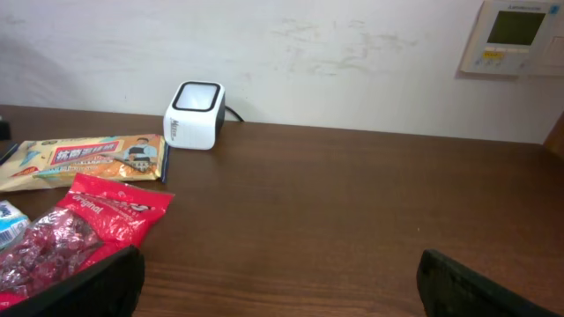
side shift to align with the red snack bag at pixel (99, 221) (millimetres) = left 178
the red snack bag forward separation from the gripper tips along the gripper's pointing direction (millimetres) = 154
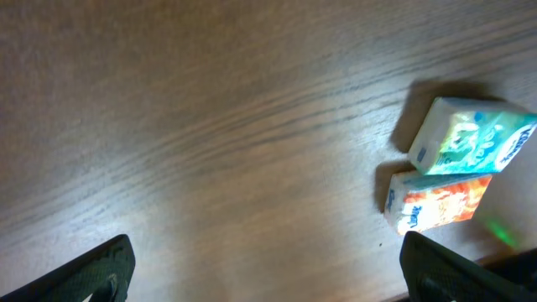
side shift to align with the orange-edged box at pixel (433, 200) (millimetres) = right 130
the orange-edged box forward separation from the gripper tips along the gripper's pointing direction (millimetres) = 105
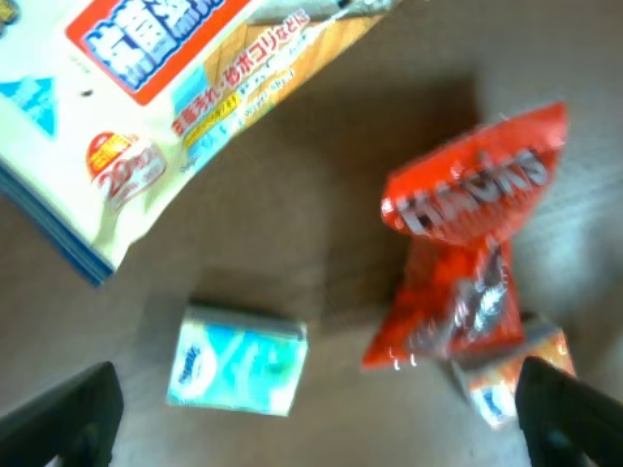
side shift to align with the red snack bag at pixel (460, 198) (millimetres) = right 72
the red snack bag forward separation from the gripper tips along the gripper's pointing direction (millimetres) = 134
